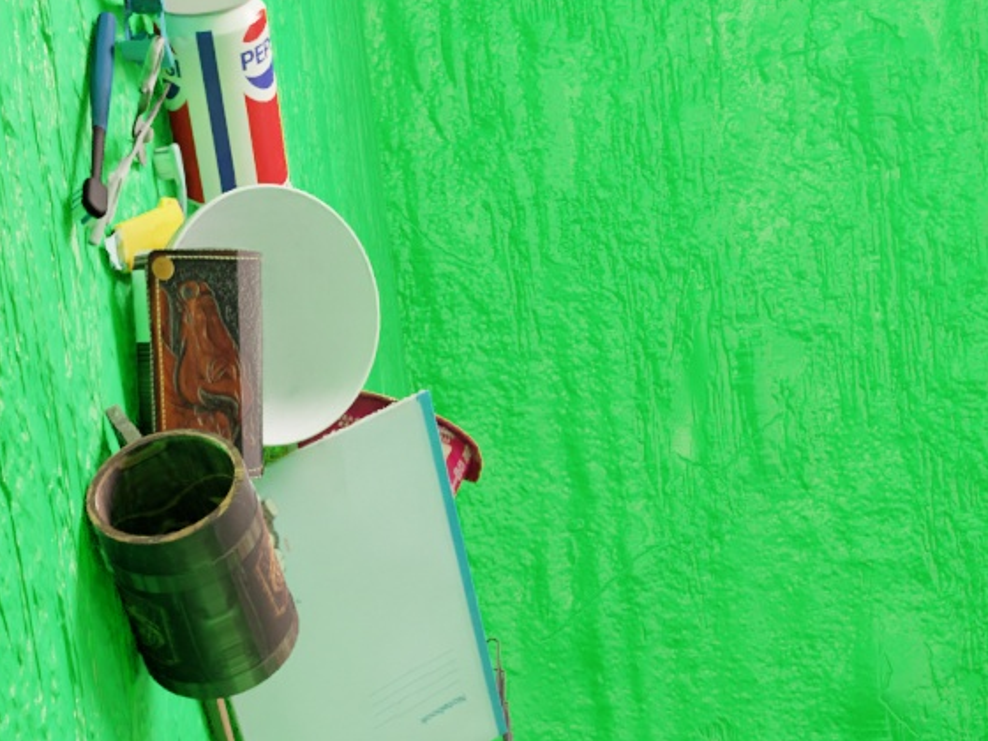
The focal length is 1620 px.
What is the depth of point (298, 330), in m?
0.89
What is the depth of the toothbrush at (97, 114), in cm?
81.5
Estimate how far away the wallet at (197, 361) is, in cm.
85.8
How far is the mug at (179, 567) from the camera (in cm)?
77.9
